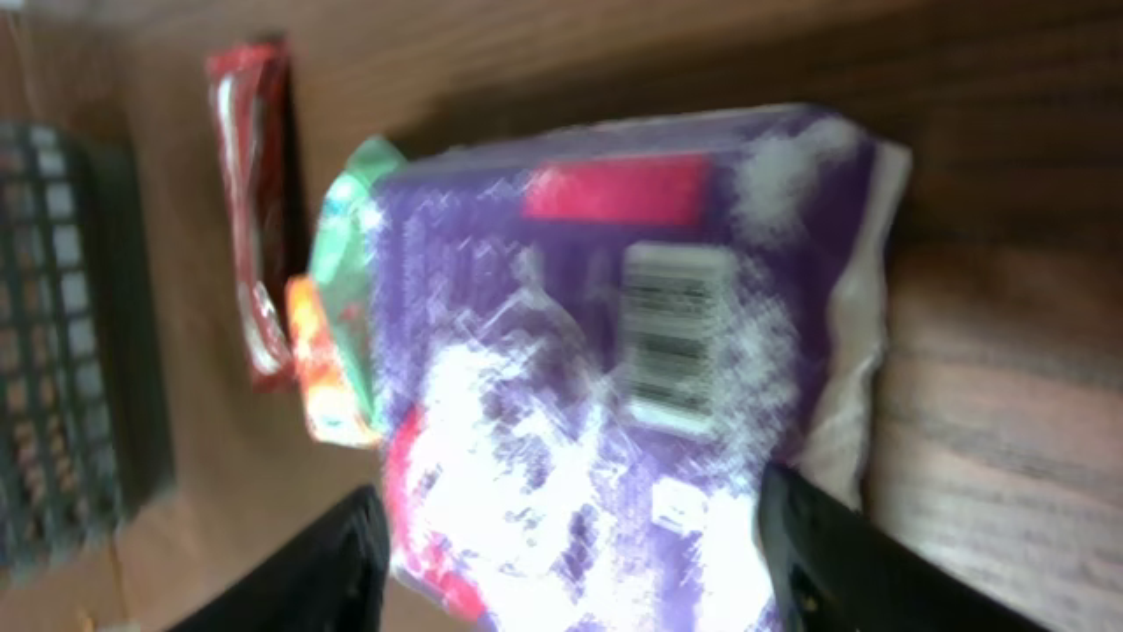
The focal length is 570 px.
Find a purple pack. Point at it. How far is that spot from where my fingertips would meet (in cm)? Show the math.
Where the fingertips would meet: at (554, 522), depth ≈ 9.5 cm
Purple pack: at (629, 306), depth ≈ 10.4 cm
Ahead = object depth − fingertip depth = 10.4 − 9.5 = 0.9 cm
Right of the fingertips ≈ 1.3 cm
Down from the fingertips ≈ -3.6 cm
Total distance = √(ahead² + right² + down²) = √(0.9² + 1.3² + (-3.6)²) = 3.9 cm
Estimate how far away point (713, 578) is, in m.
0.099
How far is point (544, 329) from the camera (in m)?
0.116
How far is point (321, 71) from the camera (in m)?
0.253
